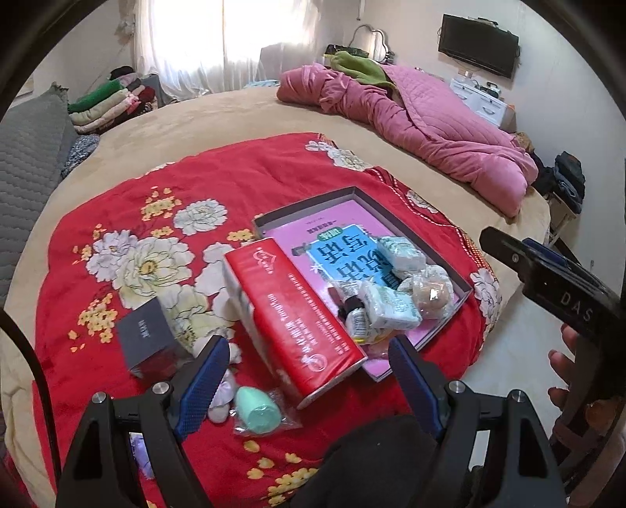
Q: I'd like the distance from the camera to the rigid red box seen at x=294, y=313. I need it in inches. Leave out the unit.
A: 8.8
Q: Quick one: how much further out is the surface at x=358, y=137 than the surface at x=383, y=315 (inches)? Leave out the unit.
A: 19.4
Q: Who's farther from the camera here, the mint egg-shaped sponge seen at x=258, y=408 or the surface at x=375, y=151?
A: surface at x=375, y=151
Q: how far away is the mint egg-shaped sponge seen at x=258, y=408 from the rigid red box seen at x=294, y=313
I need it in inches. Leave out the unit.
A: 4.1
